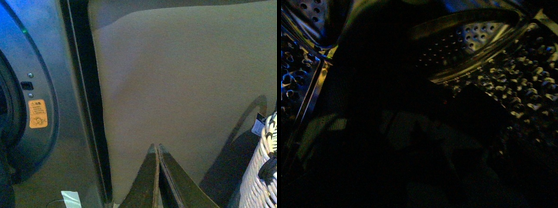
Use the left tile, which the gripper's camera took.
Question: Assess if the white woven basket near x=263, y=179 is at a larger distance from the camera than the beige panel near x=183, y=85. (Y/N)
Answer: N.

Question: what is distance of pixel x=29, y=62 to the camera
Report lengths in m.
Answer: ~0.291 m.

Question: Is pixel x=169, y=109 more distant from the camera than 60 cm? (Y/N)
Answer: N.

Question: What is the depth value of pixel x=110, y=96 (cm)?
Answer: ~34.1 cm.

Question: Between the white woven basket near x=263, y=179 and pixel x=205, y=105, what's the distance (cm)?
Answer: ~15.4 cm.

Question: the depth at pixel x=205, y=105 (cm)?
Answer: ~33.8 cm.

